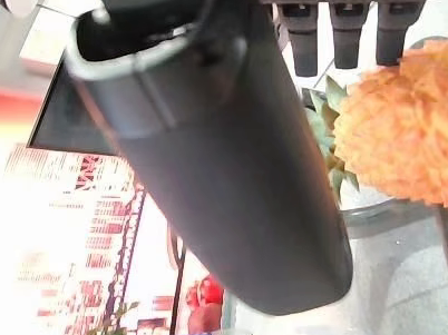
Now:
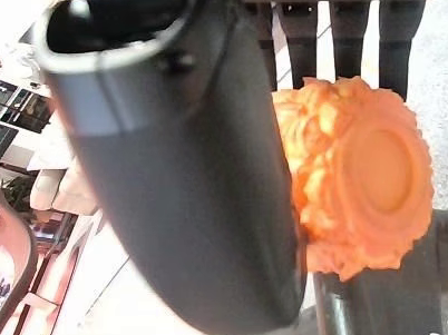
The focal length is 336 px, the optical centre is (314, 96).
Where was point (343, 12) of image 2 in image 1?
on the gripper
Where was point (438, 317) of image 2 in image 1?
out of view
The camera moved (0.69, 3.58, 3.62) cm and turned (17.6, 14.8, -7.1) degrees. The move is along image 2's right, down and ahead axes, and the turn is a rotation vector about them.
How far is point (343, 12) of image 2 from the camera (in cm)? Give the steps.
In image 1: it moves with the camera, so can't triangulate
Estimated depth ≈ 11.6 cm
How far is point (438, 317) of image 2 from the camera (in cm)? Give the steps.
In image 1: out of view, so can't triangulate
Estimated depth ≈ 18.2 cm
